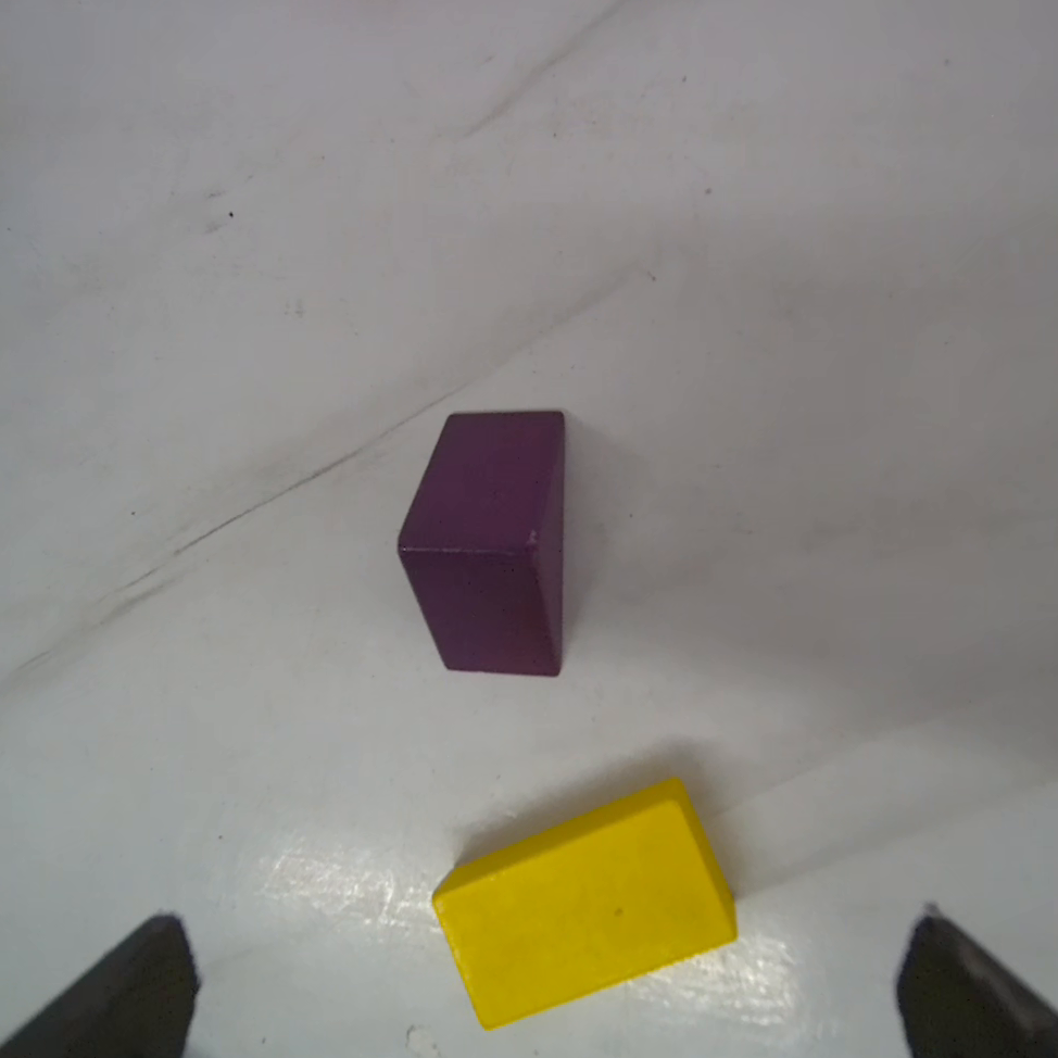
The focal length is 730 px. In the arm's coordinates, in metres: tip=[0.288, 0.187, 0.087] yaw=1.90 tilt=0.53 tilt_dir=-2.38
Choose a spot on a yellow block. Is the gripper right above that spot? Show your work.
Yellow block: pixel (584, 901)
Where the gripper would land: (613, 777)
Offset right in the picture ≈ -0.004 m
Offset up in the picture ≈ -0.021 m
Picture right, in the arm's axes = (cos(yaw), sin(yaw)) = (cos(1.90), sin(1.90)) = (-0.323, 0.946)
Picture up, in the arm's axes = (-sin(yaw), cos(yaw)) = (-0.946, -0.323)
Move = offset right * picture right + offset up * picture up = -0.004 * (-0.323, 0.946) + (-0.021) * (-0.946, -0.323) = (0.021, 0.003) m
Target = tip + move = (0.288, 0.187) + (0.021, 0.003) = (0.309, 0.190) m
Length of the move = sqrt(0.021^2 + 0.003^2) = 0.021 m
Lined up (within 0.02 m)? 0.021 >= 0.02, so no
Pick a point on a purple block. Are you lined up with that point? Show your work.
Purple block: pixel (485, 546)
Where the gripper would land: (613, 777)
Offset right in the picture ≈ -0.021 m
Offset up in the picture ≈ 0.050 m
Picture right, in the arm's axes = (cos(yaw), sin(yaw)) = (cos(1.90), sin(1.90)) = (-0.323, 0.946)
Picture up, in the arm's axes = (-sin(yaw), cos(yaw)) = (-0.946, -0.323)
Move = offset right * picture right + offset up * picture up = -0.021 * (-0.323, 0.946) + 0.050 * (-0.946, -0.323) = (-0.041, -0.036) m
Target = tip + move = (0.288, 0.187) + (-0.041, -0.036) = (0.247, 0.151) m
Length of the move = sqrt((-0.041)^2 + (-0.036)^2) = 0.055 m
Lined up (within 0.02 m)? 0.055 >= 0.02, so no
